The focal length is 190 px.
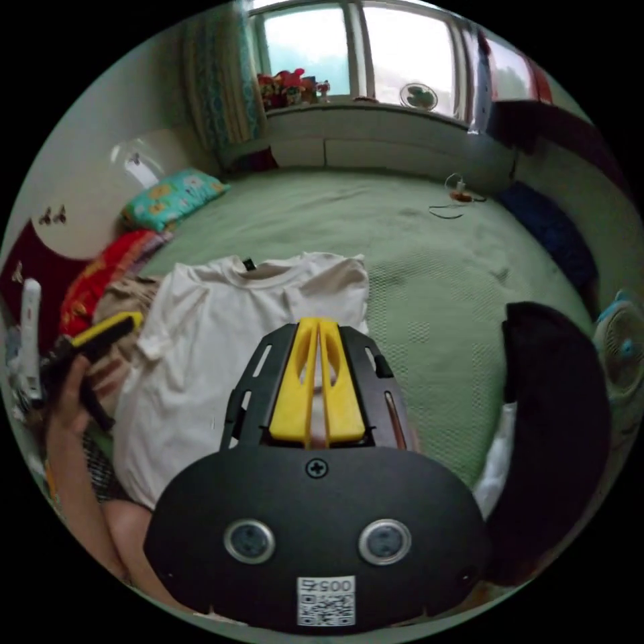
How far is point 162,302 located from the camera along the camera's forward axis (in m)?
0.316

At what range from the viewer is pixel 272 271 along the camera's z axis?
1.196ft

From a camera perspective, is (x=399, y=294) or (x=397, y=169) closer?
(x=399, y=294)

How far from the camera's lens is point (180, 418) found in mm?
225

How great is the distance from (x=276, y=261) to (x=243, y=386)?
351mm

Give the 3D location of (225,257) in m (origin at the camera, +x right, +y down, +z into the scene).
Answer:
(-0.262, -0.183, 0.436)

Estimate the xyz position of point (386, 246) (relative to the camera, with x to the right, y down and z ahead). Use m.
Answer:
(0.152, -0.197, 0.418)

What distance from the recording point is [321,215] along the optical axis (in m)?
0.540

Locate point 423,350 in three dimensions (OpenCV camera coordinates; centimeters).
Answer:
(15.4, 3.6, 26.4)

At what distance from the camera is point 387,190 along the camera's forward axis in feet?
2.302

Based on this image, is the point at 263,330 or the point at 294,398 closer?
the point at 294,398

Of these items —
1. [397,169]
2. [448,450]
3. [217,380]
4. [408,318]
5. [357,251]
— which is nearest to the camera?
[448,450]

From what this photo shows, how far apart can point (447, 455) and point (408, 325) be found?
0.207 metres

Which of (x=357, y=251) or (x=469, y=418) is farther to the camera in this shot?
(x=357, y=251)

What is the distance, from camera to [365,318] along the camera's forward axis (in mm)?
306

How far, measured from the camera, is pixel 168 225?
0.607m

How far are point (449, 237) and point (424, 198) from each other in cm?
37.7

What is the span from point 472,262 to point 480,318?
7.88 inches

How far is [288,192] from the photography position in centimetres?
71.0

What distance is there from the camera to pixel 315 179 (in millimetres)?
835

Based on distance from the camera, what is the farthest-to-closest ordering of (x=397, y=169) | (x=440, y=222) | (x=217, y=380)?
(x=397, y=169), (x=440, y=222), (x=217, y=380)

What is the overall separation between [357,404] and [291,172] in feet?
4.640

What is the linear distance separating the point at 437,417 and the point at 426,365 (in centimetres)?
7.7
